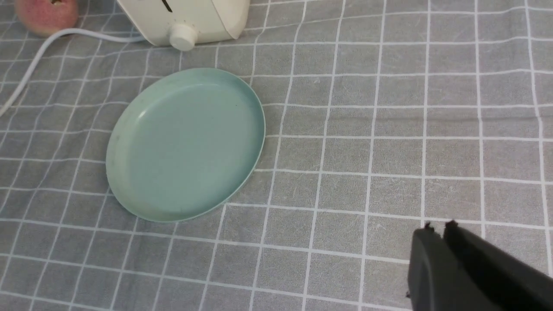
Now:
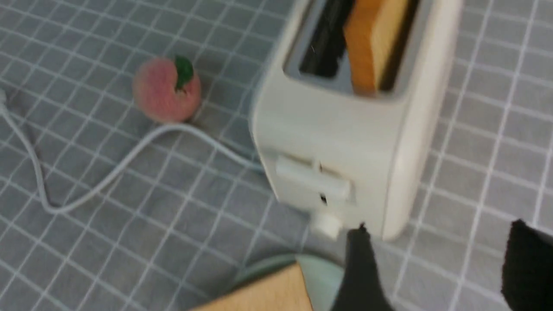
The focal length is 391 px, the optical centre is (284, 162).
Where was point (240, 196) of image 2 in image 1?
[125, 62]
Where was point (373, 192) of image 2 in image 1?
out of view
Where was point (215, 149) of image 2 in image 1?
[99, 41]
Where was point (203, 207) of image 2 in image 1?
[98, 81]
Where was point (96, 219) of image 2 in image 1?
[13, 123]
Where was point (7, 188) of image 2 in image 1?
out of view
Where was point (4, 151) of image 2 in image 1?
out of view
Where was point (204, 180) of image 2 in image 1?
[95, 63]
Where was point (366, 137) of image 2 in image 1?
out of view
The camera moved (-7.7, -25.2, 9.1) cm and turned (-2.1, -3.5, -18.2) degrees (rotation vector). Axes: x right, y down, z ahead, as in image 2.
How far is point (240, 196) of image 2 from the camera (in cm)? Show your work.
Same point in image 1: (125, 62)
Lens distortion: small
Corrected for the turn = (125, 62) rotated by (2.1, 3.5, 18.2) degrees = (191, 8)
Shift in y = 8 - 196 = -188 px
Pixels from centre = 8 - 162 = -154 px
Depth = (focal length * move down - pixels from centre * move ahead) / shift = (391 * (-25.2) - (-154) * 9.1) / (-188) = (-9853.2 - (-1401.4)) / (-188) = -8451.8 / (-188) = 45.0 cm
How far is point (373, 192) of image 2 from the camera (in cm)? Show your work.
Same point in image 1: out of view, so can't triangulate
Depth ≈ 28.3 cm
